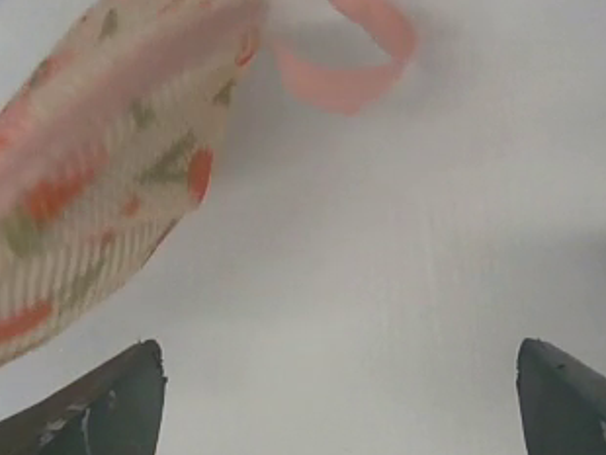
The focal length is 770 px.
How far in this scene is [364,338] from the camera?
0.35 meters

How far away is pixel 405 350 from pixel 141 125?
0.557 feet

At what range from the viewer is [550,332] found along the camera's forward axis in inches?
11.63

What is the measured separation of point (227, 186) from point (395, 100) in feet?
0.34

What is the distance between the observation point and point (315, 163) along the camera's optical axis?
35.9 cm

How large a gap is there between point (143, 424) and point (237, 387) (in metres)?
0.26

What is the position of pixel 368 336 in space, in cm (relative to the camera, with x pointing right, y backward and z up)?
(3.0, -34.6, -5.0)

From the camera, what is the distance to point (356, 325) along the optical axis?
13.74 inches

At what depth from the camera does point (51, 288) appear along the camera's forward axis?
0.675ft

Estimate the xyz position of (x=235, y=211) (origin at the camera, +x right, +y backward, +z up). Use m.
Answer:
(-0.033, -0.389, 0.007)

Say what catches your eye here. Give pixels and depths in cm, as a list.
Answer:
- bag [12,209]: 19.3 cm

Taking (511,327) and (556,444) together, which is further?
(511,327)

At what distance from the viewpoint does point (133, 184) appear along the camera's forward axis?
219 mm

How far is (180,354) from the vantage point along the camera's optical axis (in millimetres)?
417

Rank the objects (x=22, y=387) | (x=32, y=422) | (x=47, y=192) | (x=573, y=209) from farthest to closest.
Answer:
(x=22, y=387)
(x=573, y=209)
(x=47, y=192)
(x=32, y=422)

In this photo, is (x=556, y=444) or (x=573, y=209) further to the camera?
(x=573, y=209)

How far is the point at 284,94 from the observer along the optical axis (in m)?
0.37

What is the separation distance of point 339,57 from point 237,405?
18.2cm
